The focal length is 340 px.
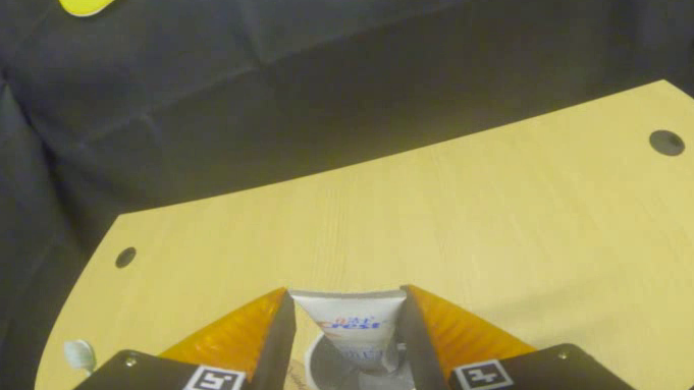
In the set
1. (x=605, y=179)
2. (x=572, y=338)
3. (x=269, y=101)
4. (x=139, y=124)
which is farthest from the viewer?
(x=139, y=124)

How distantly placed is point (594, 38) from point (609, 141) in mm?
196

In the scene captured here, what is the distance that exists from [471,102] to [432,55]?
0.10m

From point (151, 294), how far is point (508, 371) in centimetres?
47.9

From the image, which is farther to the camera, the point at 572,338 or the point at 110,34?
the point at 110,34

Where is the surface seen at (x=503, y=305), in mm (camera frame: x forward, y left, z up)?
(256, -139, -118)

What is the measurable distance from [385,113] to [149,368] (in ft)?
1.51

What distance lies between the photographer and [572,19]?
33.2cm

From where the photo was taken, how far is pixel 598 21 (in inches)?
12.80

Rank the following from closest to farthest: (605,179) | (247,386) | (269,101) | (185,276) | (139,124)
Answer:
(247,386) → (605,179) → (185,276) → (269,101) → (139,124)

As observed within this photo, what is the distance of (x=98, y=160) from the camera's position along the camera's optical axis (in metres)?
0.61

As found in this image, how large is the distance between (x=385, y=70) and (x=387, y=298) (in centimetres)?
38.3

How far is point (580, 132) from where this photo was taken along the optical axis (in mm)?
369

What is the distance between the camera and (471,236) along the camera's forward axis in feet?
1.08

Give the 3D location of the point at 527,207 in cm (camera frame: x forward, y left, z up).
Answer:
(32.7, -20.0, -2.2)

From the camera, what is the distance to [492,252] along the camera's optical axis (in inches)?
12.01

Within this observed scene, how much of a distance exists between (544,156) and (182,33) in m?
0.57

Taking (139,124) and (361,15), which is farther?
(139,124)

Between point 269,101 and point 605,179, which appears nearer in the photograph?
point 605,179

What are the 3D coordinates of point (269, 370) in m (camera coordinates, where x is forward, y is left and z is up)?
(0.092, 0.025, -0.067)

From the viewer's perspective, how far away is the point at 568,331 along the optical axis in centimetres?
20.9

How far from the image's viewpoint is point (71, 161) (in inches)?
24.29

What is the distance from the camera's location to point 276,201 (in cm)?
49.2
